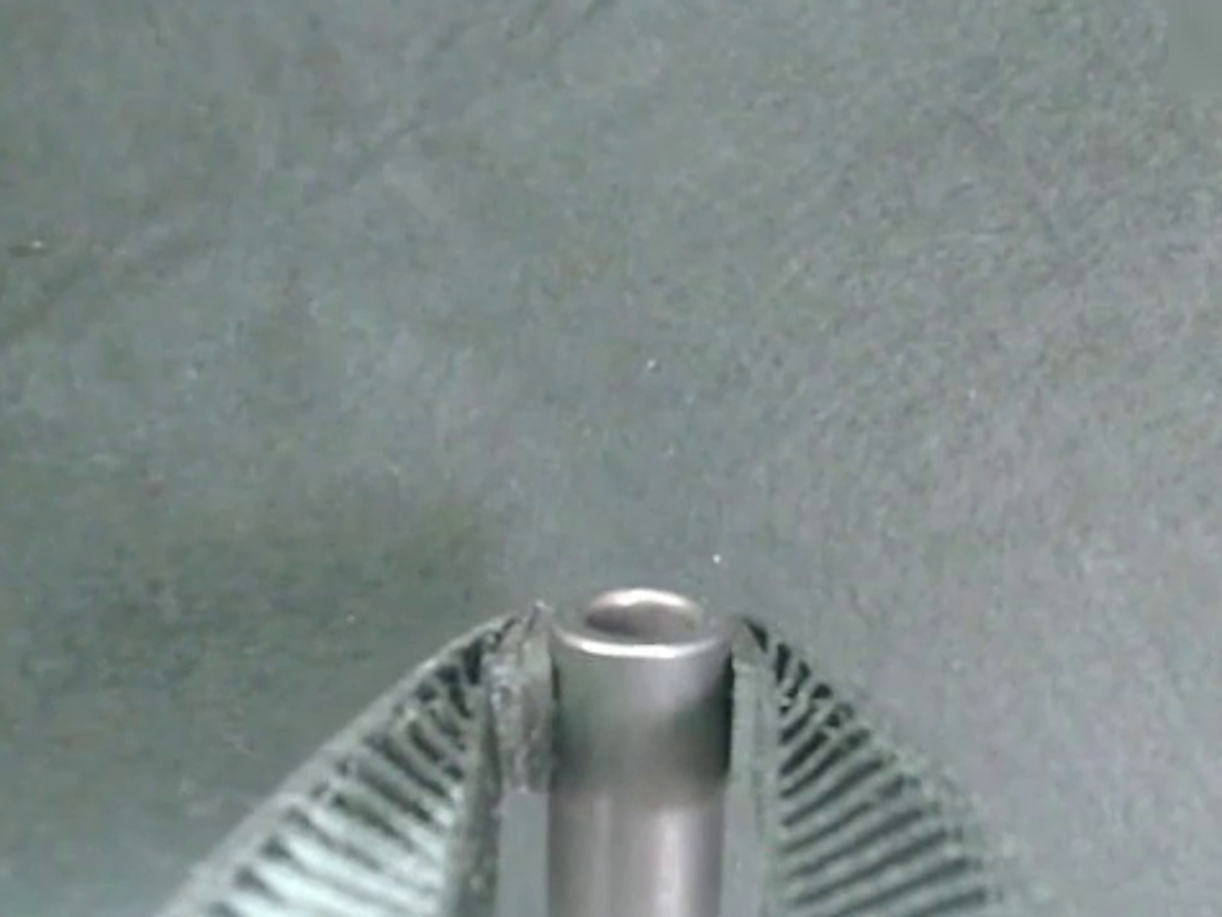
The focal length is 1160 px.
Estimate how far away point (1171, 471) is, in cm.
18.0
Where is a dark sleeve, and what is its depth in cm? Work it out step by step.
Pixel: (630, 851)
Opposite edges: (550, 782), (727, 782)
Size in the image = 727 − 550 = 177 px
True size ≈ 1.9 cm
Depth = focal length × true size ÷ size in the image = 1160 × 1.9 ÷ 177 = 12.5 cm
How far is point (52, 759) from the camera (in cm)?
18.8
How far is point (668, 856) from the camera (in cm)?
12.4
